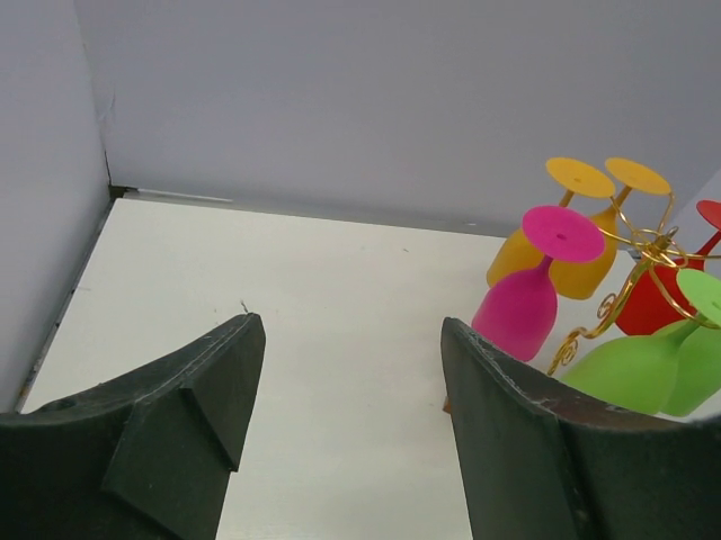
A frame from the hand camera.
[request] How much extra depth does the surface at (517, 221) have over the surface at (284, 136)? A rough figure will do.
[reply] Just about 8 inches.
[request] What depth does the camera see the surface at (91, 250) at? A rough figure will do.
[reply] Estimated at 28 inches.
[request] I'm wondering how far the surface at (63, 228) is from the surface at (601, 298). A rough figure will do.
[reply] approx 37 inches
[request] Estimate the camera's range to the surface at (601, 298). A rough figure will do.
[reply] It's roughly 35 inches from the lens.
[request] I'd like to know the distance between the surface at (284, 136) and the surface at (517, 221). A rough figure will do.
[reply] The distance is about 21 inches.
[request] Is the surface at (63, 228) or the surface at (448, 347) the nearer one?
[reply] The surface at (448, 347) is closer.
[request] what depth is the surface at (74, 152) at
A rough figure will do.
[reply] Maybe 25 inches.
